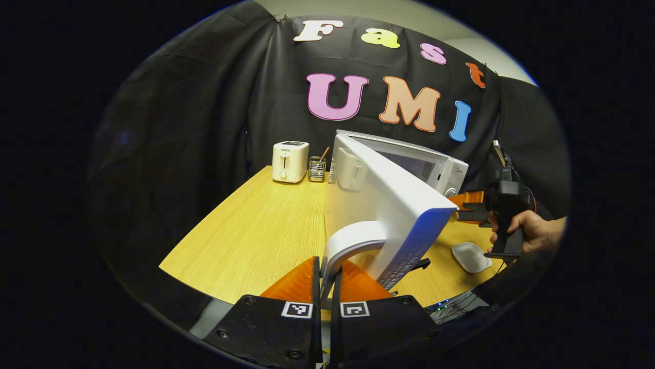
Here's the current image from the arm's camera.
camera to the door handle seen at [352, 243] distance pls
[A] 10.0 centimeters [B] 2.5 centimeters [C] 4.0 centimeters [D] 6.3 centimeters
[A]
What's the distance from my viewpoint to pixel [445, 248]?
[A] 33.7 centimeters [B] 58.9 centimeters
[A]
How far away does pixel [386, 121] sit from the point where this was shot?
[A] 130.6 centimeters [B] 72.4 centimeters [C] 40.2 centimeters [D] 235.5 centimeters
[B]
